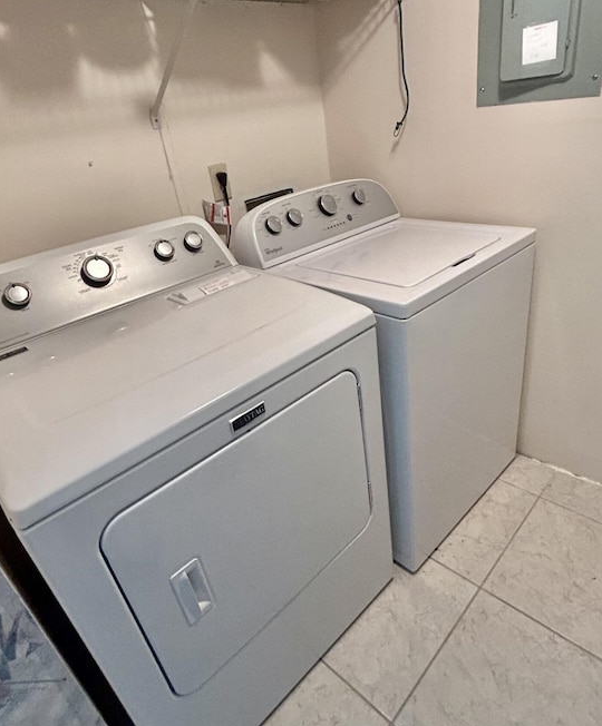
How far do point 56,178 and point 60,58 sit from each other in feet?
0.95

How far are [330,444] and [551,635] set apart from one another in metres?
0.84

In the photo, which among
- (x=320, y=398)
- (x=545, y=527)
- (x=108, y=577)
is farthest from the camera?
(x=545, y=527)

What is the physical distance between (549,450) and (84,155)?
5.90 ft

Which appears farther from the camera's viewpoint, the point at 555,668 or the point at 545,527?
the point at 545,527

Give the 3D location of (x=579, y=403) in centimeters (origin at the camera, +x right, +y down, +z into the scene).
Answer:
(93, 14, 160)

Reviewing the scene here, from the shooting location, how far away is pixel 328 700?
1200 mm

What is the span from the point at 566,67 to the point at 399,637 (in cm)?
156

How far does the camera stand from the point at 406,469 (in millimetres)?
1282

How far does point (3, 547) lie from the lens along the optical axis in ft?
4.12

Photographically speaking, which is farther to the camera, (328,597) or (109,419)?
(328,597)

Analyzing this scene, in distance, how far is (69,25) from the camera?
1.30 metres

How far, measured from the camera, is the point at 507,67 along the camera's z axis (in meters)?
1.34

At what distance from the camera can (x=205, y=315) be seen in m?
1.12

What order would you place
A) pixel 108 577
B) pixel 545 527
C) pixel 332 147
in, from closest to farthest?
pixel 108 577 → pixel 545 527 → pixel 332 147

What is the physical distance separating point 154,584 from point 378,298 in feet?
2.38

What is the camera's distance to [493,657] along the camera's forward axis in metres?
1.23

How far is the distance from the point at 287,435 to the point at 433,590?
83 centimetres

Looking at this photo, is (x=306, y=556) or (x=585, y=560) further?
(x=585, y=560)

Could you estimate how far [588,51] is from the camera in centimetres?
121

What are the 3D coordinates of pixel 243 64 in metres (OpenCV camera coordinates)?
(-0.18, -0.97, 1.65)

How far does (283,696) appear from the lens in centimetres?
120

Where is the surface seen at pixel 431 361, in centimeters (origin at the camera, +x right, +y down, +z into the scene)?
(32, 0, 119)
